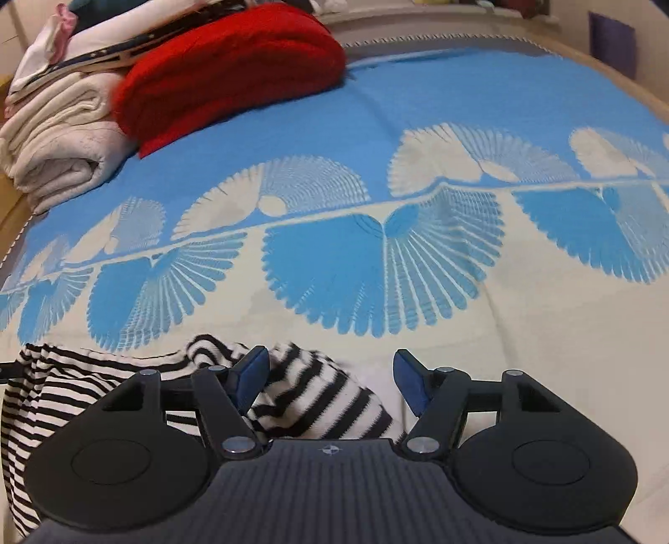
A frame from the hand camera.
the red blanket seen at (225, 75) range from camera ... 54.6 centimeters
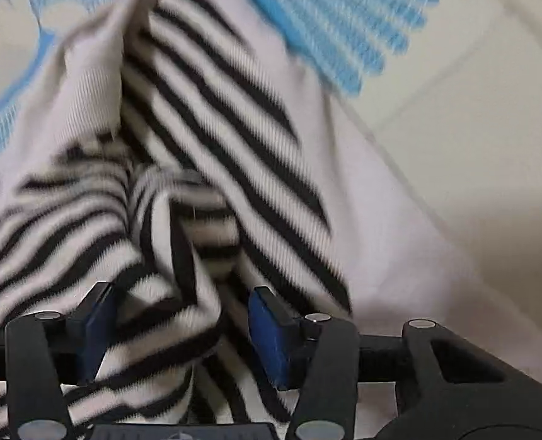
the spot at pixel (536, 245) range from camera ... 16.0 centimeters
